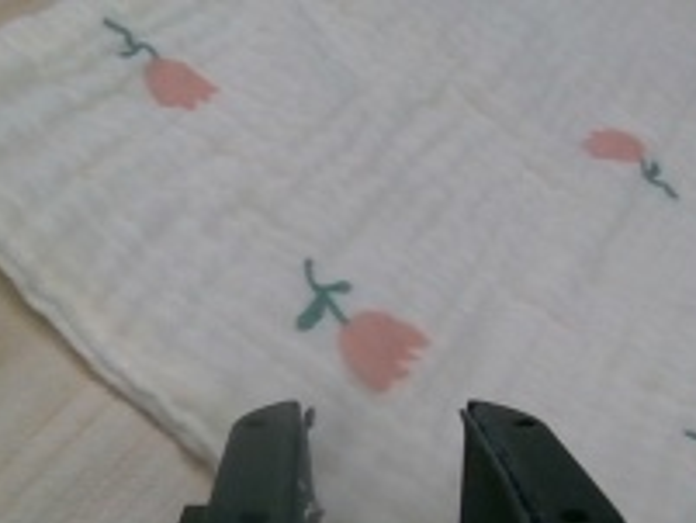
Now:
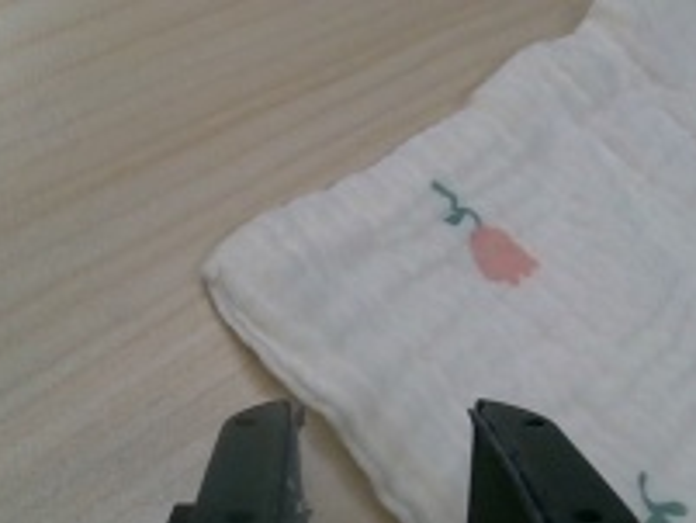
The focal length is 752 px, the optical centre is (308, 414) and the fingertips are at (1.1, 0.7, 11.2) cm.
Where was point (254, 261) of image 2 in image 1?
out of view
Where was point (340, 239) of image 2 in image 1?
out of view
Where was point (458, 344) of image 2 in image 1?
[122, 161]
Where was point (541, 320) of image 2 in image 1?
[214, 137]
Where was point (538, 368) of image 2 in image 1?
[208, 182]
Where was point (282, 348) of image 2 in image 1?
out of view
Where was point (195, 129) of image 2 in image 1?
out of view
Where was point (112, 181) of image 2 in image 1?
out of view
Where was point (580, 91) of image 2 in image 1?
out of view
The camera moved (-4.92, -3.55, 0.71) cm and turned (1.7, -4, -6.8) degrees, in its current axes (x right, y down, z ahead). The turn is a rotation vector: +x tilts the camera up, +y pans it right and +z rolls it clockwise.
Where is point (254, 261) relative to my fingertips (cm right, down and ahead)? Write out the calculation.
Match in image 1: out of view, so can't triangulate
Depth by eye ≈ 13.9 cm
Right of the camera = (x − centre x) × depth ÷ focal length = (254 − 308) × 13.9 ÷ 752 = -1.0 cm
Down from the camera = (y − centre y) × depth ÷ focal length = (261 − 414) × 13.9 ÷ 752 = -2.8 cm
From the fingertips = (right, down, depth) − fingertips = (-1.0, -2.8, 13.9) − (1.1, 0.7, 11.2) = (-2.1, -3.5, 2.7) cm
Is that point where the fingertips would close? no
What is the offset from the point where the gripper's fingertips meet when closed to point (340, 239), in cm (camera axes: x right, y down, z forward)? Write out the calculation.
Match in image 1: out of view, so can't triangulate
Depth by eye ≈ 14.7 cm
Right of the camera = (x − centre x) × depth ÷ focal length = (340 − 308) × 14.7 ÷ 752 = 0.6 cm
Down from the camera = (y − centre y) × depth ÷ focal length = (239 − 414) × 14.7 ÷ 752 = -3.4 cm
From the fingertips = (right, down, depth) − fingertips = (0.6, -3.4, 14.7) − (1.1, 0.7, 11.2) = (-0.5, -4.1, 3.5) cm
Is that point where the fingertips would close? no
